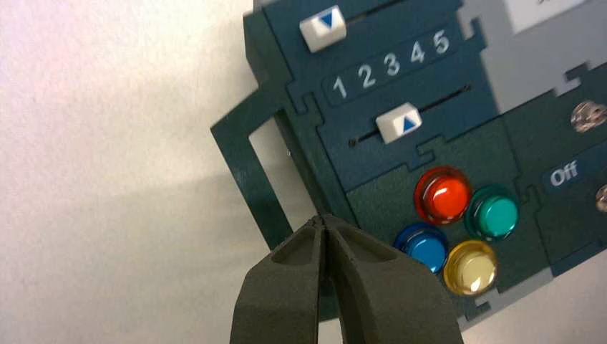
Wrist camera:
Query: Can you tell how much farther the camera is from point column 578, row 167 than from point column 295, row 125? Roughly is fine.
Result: 3 centimetres
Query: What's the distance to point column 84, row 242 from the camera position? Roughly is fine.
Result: 23 centimetres
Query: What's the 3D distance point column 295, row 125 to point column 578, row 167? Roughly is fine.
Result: 17 centimetres
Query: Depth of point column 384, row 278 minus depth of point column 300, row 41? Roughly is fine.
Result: -7 centimetres
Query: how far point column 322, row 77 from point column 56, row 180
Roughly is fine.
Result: 21 centimetres
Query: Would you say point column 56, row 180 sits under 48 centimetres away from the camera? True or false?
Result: true
